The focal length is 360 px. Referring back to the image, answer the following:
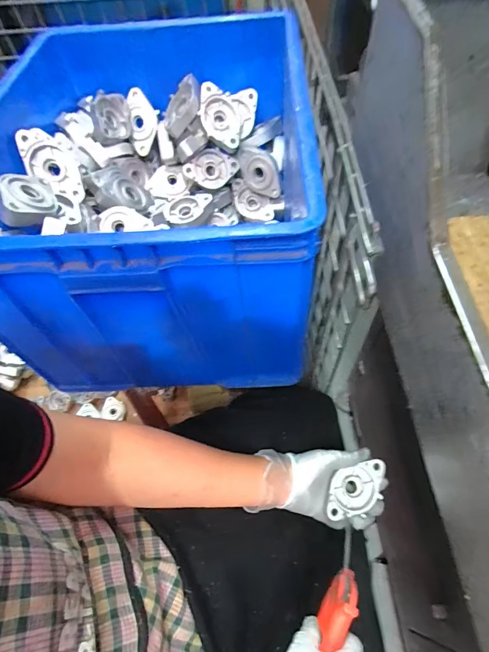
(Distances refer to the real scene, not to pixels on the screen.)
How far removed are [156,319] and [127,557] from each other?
26.1 cm

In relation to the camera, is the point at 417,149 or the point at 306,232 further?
the point at 417,149

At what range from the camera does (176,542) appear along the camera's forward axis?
1.278 feet

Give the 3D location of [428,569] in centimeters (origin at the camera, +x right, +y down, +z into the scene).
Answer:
(44.3, 59.0, 75.6)

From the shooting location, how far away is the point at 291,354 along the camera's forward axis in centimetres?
49.5

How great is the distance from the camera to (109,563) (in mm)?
323

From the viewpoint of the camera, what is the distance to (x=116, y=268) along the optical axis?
0.370 m

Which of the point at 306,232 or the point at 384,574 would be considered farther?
the point at 384,574

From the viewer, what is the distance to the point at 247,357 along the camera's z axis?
0.508 m

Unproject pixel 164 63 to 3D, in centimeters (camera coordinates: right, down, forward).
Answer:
(-13.5, -44.0, 71.8)

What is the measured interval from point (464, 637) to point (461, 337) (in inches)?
19.96

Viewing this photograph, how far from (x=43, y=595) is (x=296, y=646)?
22.4 centimetres

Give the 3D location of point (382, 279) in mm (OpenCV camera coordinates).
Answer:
(177, -52, 464)

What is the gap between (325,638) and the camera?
289 millimetres

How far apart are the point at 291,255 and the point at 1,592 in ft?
1.073

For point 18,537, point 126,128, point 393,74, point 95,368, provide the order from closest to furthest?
1. point 18,537
2. point 393,74
3. point 95,368
4. point 126,128

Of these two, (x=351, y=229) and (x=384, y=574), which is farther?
(x=384, y=574)

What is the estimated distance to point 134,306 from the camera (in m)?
0.413

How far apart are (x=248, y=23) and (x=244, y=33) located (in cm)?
1.9

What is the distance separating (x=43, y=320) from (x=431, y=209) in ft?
1.442

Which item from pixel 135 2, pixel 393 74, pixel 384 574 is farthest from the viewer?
pixel 135 2

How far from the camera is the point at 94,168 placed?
629 mm

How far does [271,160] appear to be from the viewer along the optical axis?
2.296ft
